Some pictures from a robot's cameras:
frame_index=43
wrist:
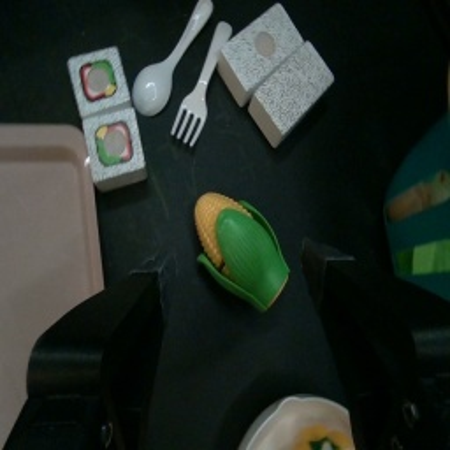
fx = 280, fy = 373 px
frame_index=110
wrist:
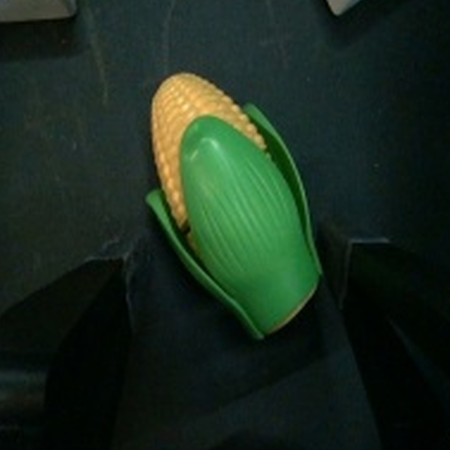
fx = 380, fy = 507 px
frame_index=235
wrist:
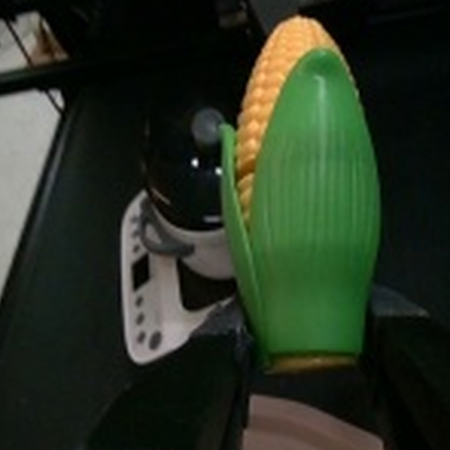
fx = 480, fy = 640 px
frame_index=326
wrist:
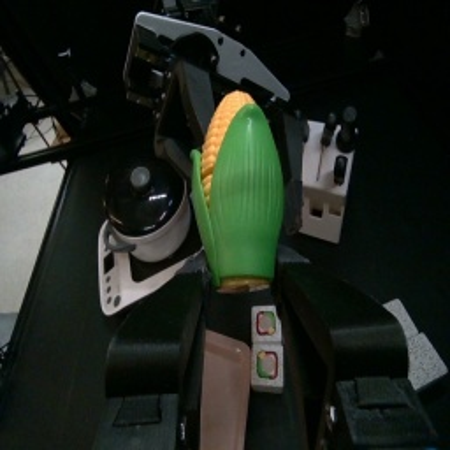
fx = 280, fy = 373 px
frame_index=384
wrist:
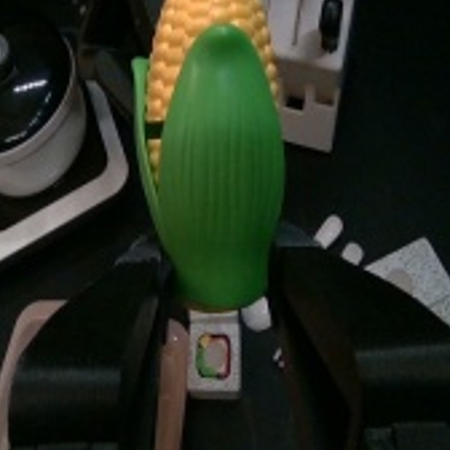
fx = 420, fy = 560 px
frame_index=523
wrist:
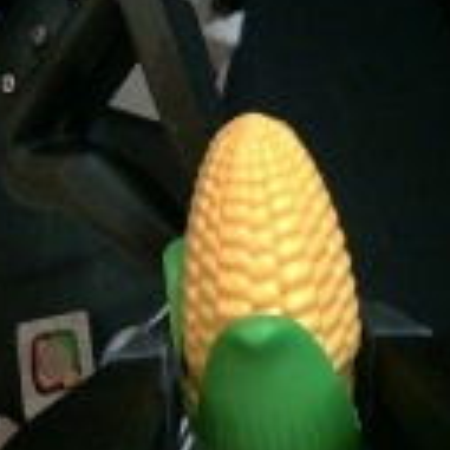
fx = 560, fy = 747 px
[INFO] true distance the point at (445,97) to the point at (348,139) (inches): 4
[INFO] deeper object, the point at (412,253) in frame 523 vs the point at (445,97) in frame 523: point at (445,97) in frame 523
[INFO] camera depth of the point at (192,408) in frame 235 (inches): 3
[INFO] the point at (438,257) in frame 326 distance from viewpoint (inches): 15
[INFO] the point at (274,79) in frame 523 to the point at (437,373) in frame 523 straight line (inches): 13
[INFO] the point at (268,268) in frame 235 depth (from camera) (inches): 5
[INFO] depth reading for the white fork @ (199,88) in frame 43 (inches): 9
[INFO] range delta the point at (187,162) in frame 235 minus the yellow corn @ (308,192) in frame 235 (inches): 9
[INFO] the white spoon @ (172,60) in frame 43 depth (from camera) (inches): 9
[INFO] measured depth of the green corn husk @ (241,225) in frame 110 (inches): 5
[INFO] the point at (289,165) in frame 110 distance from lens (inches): 5
